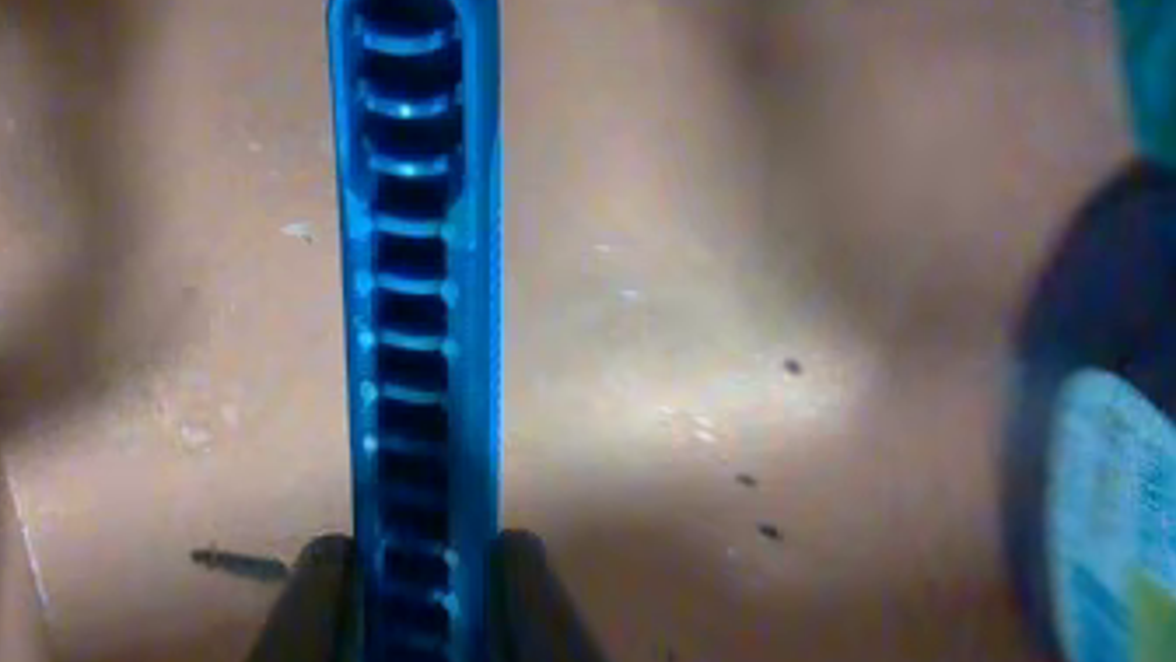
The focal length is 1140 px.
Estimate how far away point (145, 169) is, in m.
0.141
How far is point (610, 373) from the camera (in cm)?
15.6
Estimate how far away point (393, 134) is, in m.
0.077
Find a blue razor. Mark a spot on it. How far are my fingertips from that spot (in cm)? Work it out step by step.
Where the fingertips would meet: at (424, 594), depth ≈ 9.5 cm
Blue razor: at (407, 264), depth ≈ 7.9 cm
Ahead = object depth - fingertip depth = 7.9 - 9.5 = -1.6 cm
Right of the fingertips ≈ -0.1 cm
Down from the fingertips ≈ -2.9 cm
Straight-line distance = sqrt(ahead^2 + right^2 + down^2) = sqrt((-1.6)^2 + (-0.1)^2 + (-2.9)^2) = 3.3 cm
